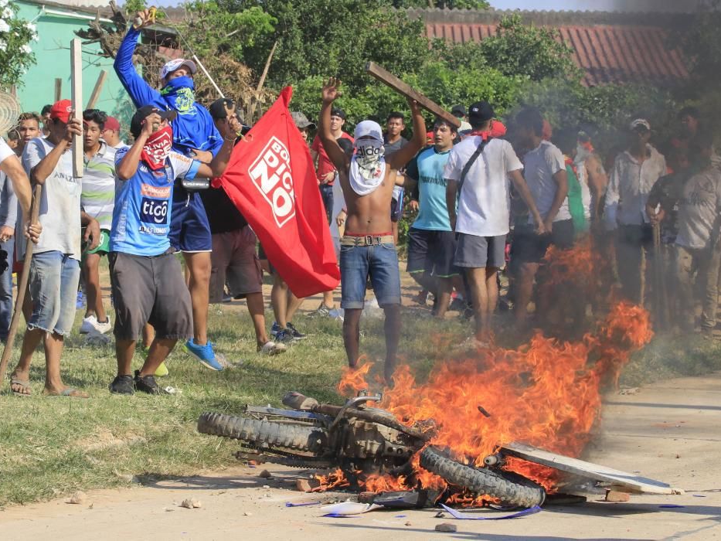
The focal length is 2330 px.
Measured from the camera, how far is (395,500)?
1153 cm

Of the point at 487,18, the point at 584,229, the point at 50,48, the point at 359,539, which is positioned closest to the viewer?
the point at 359,539

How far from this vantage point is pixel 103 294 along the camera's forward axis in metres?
28.6

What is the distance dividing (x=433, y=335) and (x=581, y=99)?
2.63 m

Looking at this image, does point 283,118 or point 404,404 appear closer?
point 404,404

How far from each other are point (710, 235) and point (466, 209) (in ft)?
16.5

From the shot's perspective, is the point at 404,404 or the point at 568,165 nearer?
the point at 404,404

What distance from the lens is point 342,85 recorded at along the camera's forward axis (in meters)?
43.2

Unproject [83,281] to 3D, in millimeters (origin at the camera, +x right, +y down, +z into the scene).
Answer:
(-2933, 118, 24675)

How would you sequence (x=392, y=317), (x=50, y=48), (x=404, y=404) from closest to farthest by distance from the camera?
(x=404, y=404) < (x=392, y=317) < (x=50, y=48)

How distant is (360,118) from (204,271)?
1934 centimetres

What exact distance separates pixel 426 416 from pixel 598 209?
11342 mm

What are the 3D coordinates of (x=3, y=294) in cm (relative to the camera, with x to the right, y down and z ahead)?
(-320, 21, 2091)

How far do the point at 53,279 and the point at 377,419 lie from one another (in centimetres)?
470

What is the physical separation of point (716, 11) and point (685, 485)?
2.87 m

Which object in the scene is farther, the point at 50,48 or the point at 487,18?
the point at 487,18

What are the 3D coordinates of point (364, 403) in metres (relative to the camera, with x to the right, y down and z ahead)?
(0.02, 0.68, 11.93)

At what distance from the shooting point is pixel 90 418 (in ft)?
46.4

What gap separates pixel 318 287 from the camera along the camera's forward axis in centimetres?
1925

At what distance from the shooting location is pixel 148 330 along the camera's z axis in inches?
770

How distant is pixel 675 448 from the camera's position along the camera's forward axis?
1436 centimetres

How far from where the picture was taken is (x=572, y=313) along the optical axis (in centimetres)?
1678

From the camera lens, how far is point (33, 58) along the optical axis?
121 ft
